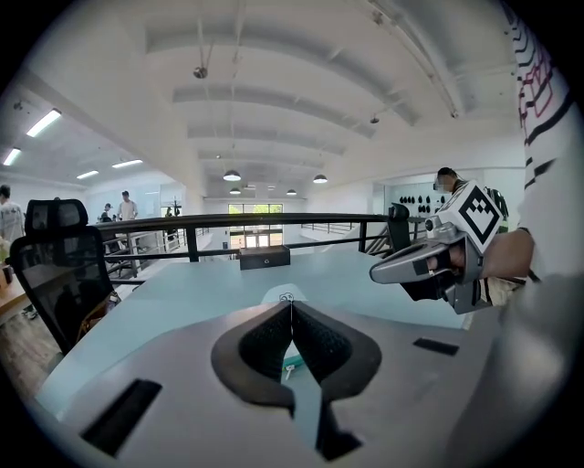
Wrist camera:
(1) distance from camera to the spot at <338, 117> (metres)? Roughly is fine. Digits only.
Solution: 3.15
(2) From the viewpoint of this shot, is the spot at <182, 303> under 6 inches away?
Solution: no
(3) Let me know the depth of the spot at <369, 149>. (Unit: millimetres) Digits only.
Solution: 4134
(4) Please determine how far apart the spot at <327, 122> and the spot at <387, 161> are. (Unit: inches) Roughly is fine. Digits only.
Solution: 96
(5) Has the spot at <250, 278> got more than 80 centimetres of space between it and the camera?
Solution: no
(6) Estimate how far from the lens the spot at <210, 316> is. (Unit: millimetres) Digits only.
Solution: 295
